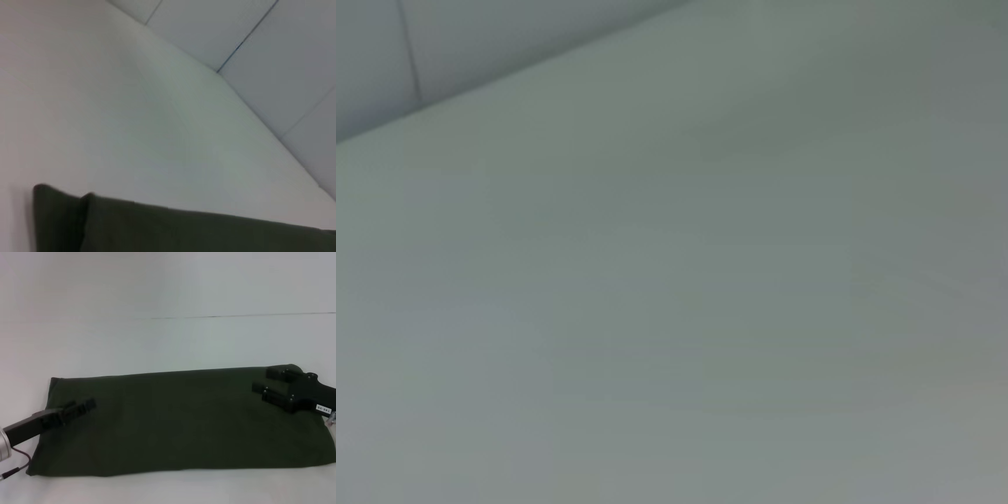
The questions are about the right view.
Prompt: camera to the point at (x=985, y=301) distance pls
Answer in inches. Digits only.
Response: 22.8

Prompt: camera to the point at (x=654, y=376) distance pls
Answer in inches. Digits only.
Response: 22.0

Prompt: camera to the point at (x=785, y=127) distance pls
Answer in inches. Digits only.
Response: 33.8

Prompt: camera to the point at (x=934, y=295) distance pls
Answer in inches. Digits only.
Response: 23.4

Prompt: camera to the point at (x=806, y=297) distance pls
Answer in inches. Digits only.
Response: 24.1

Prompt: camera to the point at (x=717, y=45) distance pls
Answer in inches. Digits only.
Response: 43.1

